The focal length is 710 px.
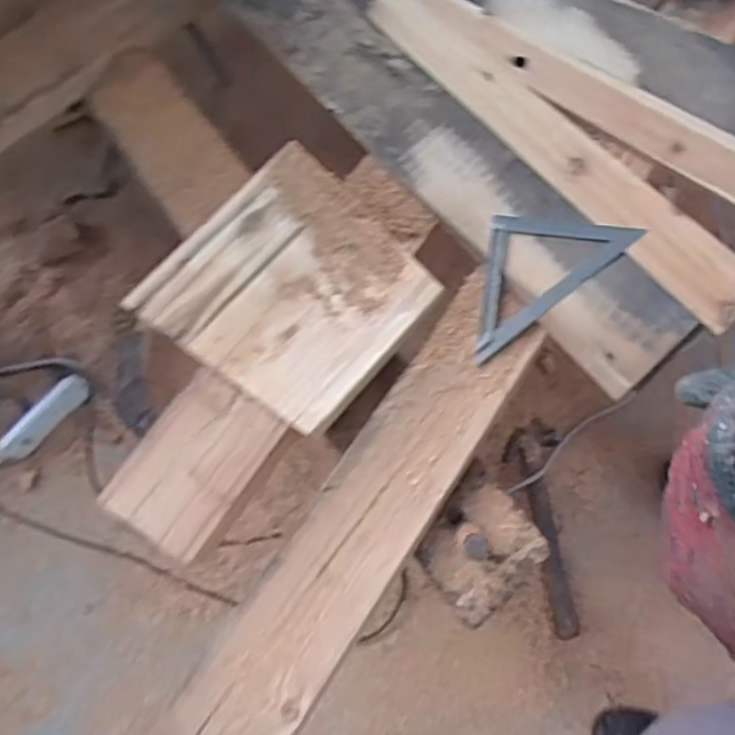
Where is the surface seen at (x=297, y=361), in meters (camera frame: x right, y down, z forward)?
(-0.080, -0.013, 0.946)

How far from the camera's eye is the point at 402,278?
36.99 inches

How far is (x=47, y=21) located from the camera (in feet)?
3.941

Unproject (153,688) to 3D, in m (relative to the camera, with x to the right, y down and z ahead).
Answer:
(-0.350, 0.549, 1.434)

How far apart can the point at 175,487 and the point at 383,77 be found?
635 mm

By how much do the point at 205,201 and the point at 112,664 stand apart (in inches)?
34.38

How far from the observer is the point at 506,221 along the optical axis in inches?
36.64

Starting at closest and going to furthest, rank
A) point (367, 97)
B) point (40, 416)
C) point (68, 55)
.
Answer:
point (367, 97) < point (68, 55) < point (40, 416)

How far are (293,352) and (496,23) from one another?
597mm

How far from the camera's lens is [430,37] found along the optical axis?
1.031 metres

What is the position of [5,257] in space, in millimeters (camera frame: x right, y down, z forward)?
(-760, -256, 1722)

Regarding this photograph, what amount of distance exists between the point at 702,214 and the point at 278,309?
3.260 ft

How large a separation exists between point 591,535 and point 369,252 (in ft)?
2.443

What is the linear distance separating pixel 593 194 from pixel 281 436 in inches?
20.39

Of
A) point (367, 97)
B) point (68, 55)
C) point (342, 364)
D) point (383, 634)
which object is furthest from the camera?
point (383, 634)

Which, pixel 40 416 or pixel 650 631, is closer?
pixel 650 631

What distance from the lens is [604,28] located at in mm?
996

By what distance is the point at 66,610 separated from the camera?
1516 mm

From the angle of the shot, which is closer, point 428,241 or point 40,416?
point 428,241

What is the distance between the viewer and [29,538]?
1558 mm

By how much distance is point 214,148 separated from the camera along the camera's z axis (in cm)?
112.7

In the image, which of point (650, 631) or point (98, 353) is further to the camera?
point (98, 353)

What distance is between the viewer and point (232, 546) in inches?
57.84
